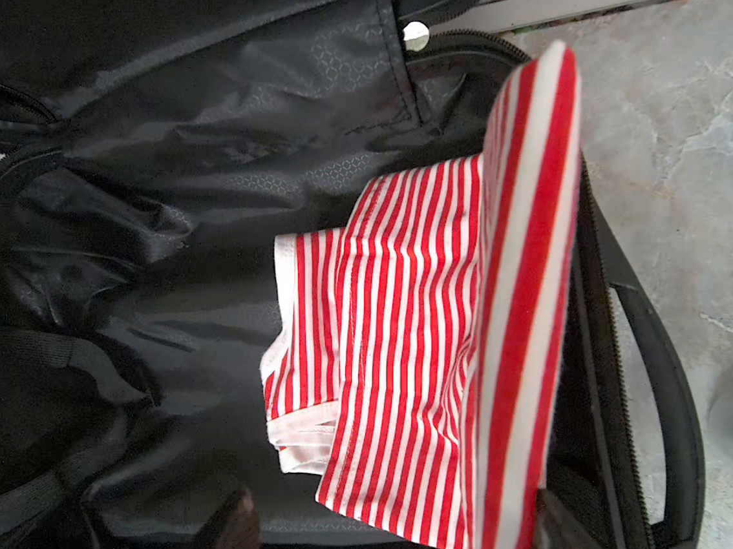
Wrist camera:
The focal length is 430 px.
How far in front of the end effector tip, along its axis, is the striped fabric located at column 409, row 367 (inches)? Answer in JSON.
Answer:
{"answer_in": 4.9}
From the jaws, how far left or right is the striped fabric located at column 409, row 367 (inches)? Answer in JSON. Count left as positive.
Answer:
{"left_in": -0.7}
